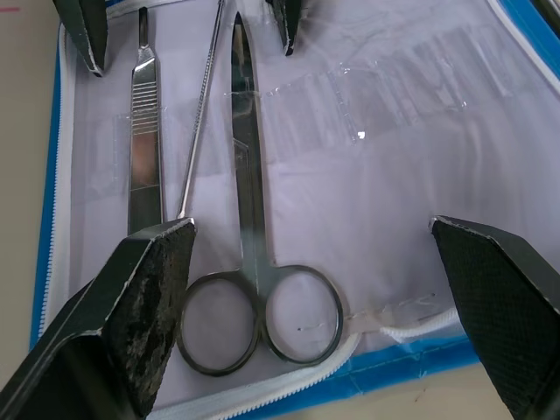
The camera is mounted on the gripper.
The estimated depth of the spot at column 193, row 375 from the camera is 8.8 centimeters.
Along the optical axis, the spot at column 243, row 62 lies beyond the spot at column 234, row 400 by 4.6 centimeters.
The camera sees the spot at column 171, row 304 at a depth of 7.6 centimeters.
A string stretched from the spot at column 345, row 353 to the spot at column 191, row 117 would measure 9.1 centimeters.
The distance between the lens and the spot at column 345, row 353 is 9.0 centimeters.
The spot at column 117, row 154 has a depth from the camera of 11.6 centimeters.
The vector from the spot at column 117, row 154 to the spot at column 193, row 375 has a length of 7.6 centimeters.
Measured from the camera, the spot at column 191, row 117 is 12.1 centimeters away.
